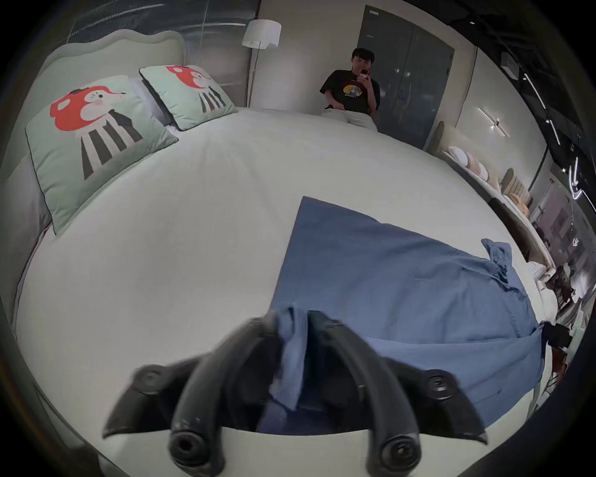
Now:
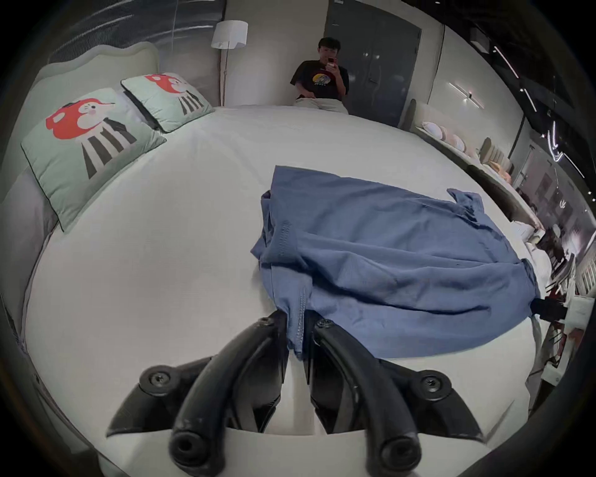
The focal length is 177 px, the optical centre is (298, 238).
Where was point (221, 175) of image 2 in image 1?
[226, 205]
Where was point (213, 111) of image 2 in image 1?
[235, 112]
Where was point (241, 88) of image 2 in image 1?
[269, 91]
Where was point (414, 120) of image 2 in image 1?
[441, 143]
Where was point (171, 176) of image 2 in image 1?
[169, 194]
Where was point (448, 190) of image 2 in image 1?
[483, 243]
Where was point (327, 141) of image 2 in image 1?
[359, 167]
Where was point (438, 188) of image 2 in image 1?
[472, 238]
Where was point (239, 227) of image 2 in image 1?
[239, 300]
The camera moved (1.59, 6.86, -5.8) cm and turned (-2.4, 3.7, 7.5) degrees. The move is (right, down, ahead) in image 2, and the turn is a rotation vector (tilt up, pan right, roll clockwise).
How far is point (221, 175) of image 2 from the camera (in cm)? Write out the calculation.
In image 1: (226, 205)
Lens distortion: too large to triangulate
Estimated depth ≈ 27.7 cm
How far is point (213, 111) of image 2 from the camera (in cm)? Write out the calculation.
In image 1: (235, 112)
Lens distortion: too large to triangulate
Estimated depth ≈ 75.3 cm
